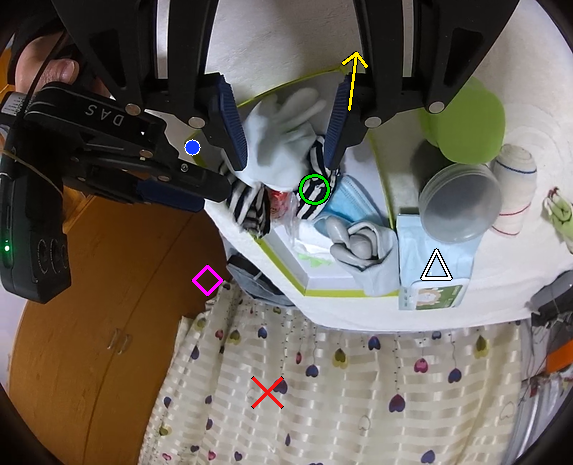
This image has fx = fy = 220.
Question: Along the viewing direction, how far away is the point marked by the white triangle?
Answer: 16.2 cm

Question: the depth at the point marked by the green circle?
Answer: 17.5 cm

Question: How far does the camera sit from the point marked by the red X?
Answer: 63.7 cm

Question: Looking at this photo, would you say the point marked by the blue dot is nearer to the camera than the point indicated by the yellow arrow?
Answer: No

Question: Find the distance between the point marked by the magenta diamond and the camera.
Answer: 100.6 cm

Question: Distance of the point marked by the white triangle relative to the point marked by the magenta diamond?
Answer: 102.3 cm

